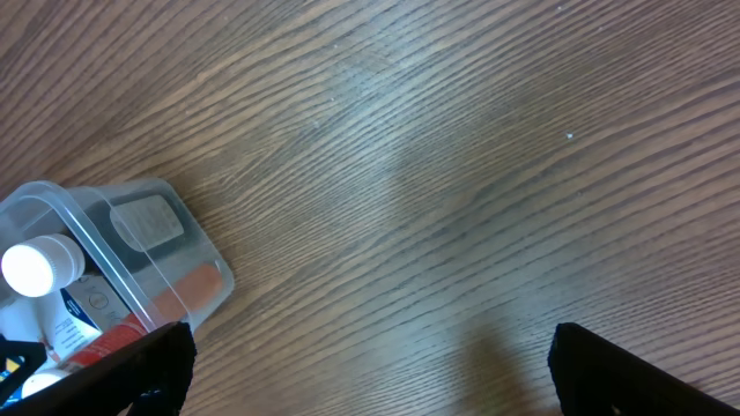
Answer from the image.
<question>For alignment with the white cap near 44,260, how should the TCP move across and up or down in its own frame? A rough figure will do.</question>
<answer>The in-plane displacement from the gripper axis to the white cap near 44,260 amounts to 17 cm to the left and 3 cm down.</answer>
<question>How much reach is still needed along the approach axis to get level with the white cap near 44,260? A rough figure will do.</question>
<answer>For the fingertips to be even with the white cap near 44,260, the arm must advance 9 cm.</answer>
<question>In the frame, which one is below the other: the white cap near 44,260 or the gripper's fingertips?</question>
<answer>The gripper's fingertips appear below the white cap near 44,260 in the frame.</answer>
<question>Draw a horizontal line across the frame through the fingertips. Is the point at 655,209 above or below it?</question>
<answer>The point at 655,209 appears above the fingertips in the frame.</answer>
